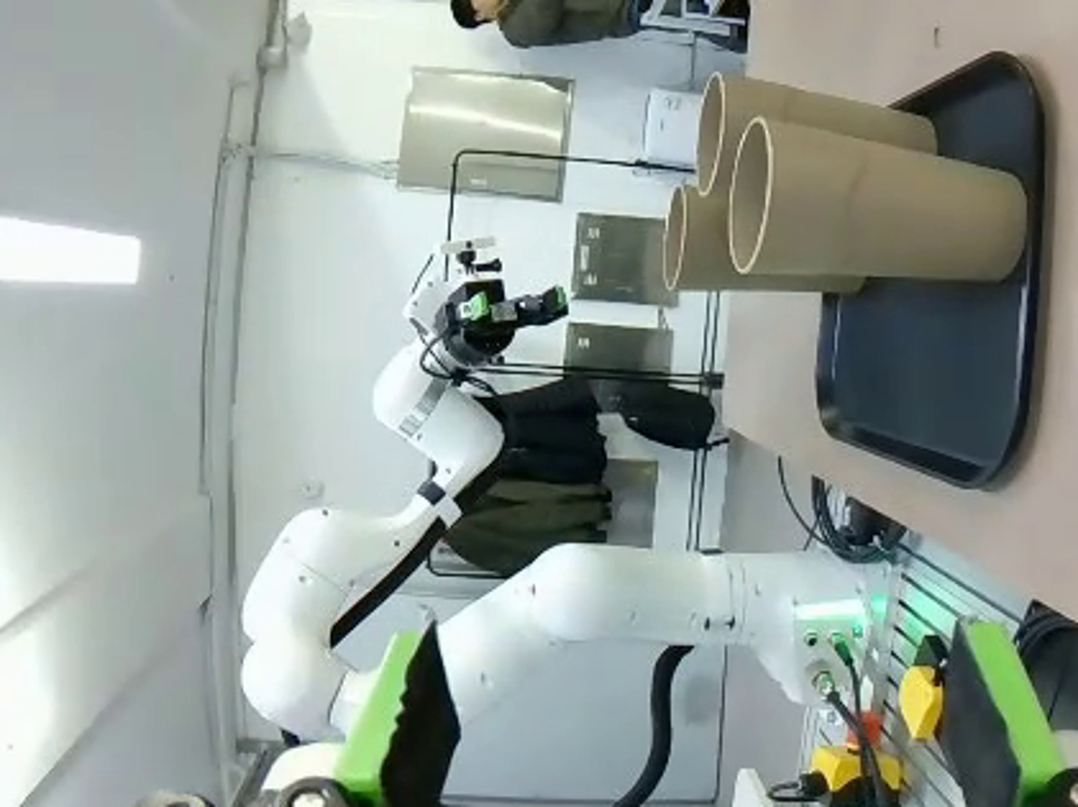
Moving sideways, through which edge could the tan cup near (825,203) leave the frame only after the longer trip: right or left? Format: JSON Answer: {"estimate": "left"}
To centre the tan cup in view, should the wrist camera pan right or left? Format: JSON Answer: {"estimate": "right"}
